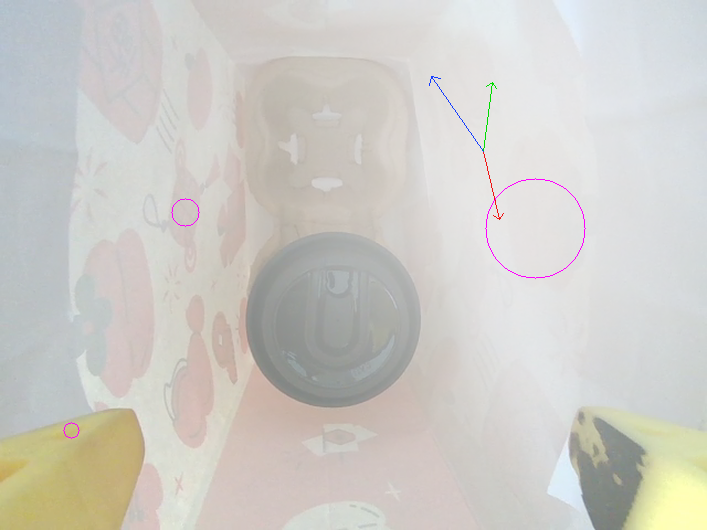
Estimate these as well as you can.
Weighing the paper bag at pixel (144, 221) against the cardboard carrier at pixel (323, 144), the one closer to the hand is the paper bag.
